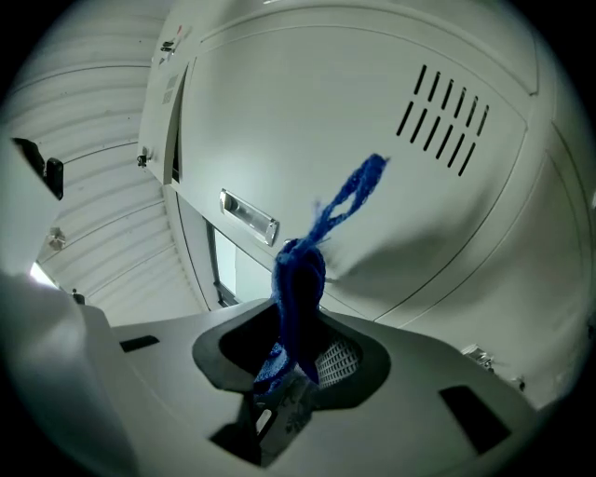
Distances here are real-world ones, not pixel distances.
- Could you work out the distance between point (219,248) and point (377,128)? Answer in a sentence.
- The distance of point (219,248) from point (377,128) is about 2.450 metres.
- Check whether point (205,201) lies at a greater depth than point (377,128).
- Yes
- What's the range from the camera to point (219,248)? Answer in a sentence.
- In this image, the depth of point (219,248) is roughly 2.114 metres.
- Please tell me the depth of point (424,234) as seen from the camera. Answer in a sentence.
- The z-distance from the camera to point (424,234) is 0.096 metres.
